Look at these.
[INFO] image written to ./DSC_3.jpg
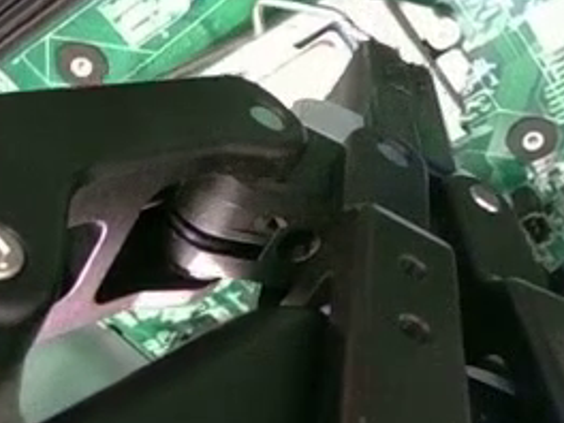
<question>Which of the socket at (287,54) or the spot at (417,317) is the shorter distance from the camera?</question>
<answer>the spot at (417,317)</answer>
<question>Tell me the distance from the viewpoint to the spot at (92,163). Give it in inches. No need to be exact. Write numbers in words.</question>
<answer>four inches</answer>
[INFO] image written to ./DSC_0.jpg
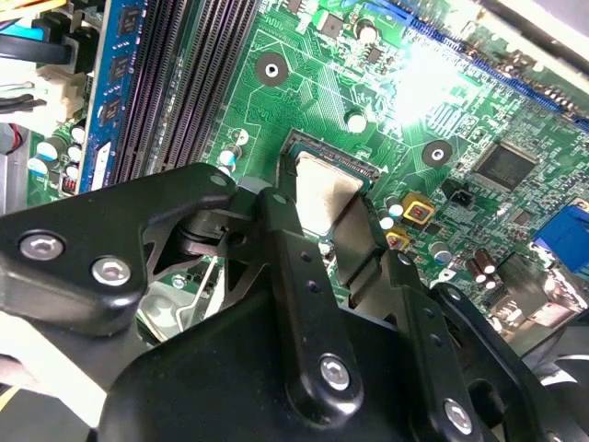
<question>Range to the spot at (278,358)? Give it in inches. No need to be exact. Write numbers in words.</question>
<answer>three inches</answer>
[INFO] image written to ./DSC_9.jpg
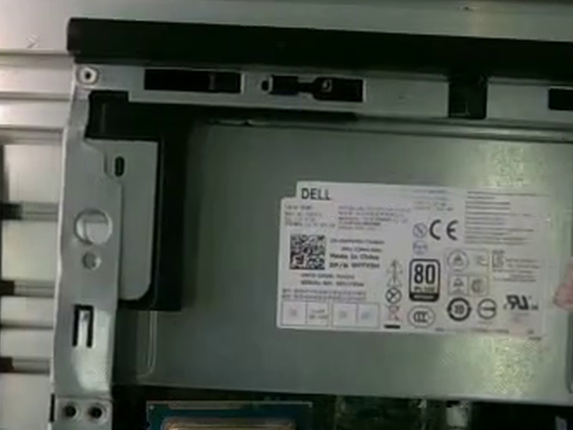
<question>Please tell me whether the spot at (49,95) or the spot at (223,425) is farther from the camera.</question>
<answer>the spot at (49,95)</answer>
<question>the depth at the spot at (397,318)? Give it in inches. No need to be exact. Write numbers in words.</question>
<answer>eight inches</answer>
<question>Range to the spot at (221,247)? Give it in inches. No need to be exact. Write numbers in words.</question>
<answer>eight inches</answer>
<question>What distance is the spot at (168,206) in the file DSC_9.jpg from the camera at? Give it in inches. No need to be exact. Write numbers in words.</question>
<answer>seven inches</answer>
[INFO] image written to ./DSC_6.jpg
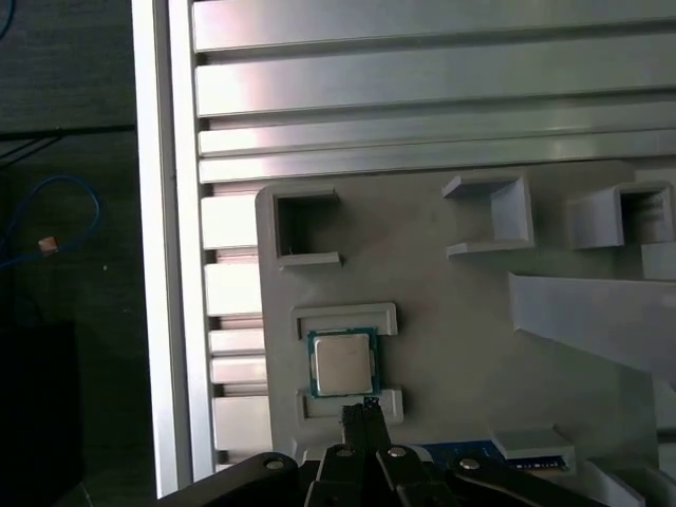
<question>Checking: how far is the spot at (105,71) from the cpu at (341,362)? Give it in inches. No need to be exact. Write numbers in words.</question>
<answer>forty-nine inches</answer>
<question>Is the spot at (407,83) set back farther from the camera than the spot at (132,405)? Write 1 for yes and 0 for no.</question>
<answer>0</answer>
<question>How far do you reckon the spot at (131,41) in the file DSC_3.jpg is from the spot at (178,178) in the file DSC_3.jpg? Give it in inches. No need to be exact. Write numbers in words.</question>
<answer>four inches</answer>
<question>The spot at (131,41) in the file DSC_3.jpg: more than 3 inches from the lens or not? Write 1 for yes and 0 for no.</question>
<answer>1</answer>
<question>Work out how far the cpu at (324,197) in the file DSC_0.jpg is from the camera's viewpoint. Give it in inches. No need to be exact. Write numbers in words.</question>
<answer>six inches</answer>
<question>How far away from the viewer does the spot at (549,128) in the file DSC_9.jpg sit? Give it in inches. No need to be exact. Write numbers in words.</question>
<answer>eight inches</answer>
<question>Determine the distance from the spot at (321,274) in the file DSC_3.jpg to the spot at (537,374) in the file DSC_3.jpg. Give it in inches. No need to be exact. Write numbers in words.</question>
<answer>one inch</answer>
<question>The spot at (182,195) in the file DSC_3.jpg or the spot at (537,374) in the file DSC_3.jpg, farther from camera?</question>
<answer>the spot at (182,195) in the file DSC_3.jpg</answer>
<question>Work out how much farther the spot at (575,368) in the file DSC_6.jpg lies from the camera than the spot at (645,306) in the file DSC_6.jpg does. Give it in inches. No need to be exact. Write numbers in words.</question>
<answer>four inches</answer>
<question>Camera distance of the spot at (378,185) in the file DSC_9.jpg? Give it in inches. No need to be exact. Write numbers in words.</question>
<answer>eight inches</answer>
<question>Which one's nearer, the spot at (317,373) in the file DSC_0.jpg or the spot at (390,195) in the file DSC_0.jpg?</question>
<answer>the spot at (317,373) in the file DSC_0.jpg</answer>
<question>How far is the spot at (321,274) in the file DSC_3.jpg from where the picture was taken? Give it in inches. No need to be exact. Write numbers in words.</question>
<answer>four inches</answer>
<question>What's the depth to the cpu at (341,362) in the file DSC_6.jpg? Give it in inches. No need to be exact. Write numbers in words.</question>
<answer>nine inches</answer>
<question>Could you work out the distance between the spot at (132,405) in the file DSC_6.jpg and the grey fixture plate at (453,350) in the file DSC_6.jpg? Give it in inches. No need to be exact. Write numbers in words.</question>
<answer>forty-four inches</answer>
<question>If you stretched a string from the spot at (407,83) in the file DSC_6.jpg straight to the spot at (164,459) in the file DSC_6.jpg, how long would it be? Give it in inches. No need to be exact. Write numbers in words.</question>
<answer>ten inches</answer>
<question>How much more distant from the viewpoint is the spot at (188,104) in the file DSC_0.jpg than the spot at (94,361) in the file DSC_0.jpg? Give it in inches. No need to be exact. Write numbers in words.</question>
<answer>three inches</answer>
